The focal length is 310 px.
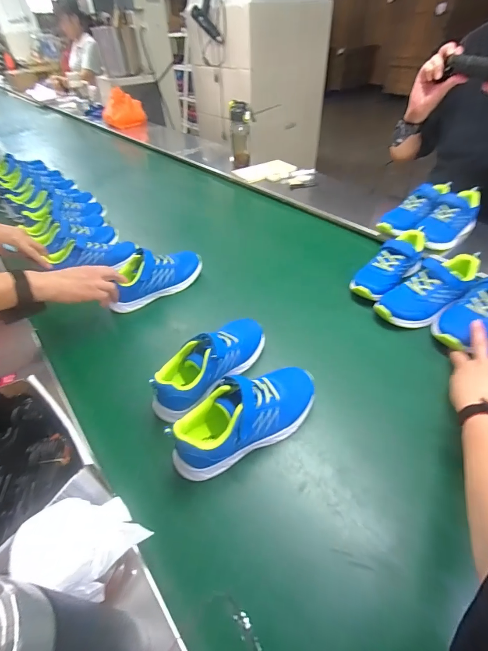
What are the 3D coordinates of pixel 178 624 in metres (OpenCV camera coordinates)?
(-0.062, 0.285, 0.297)

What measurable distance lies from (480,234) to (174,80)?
7.009 ft

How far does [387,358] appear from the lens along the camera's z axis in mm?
581

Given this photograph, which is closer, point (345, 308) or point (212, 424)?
point (212, 424)

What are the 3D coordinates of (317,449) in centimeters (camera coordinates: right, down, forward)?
(10.2, 17.1, 43.0)

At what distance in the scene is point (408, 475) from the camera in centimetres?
40.0

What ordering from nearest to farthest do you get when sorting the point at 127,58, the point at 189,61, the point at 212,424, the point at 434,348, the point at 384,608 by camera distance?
the point at 384,608
the point at 212,424
the point at 434,348
the point at 127,58
the point at 189,61

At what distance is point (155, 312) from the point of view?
0.660 m

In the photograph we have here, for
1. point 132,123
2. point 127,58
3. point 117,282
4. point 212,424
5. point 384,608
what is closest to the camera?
point 384,608

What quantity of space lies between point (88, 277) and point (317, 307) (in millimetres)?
463

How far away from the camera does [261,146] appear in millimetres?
2185

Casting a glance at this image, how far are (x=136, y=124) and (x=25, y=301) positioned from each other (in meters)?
1.575

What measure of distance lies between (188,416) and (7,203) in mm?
898

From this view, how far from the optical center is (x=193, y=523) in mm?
362

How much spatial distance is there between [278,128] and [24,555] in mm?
2470

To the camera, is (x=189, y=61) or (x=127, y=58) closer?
(x=127, y=58)

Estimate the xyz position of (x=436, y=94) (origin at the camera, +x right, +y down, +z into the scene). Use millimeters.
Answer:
(432, -518, 700)

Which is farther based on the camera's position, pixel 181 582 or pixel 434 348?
pixel 434 348

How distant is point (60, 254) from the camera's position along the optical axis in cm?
70.1

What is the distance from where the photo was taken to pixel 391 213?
2.529 ft

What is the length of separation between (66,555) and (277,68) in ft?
7.958

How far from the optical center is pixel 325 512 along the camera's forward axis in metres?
0.378

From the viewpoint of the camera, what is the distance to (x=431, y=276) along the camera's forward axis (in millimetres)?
575
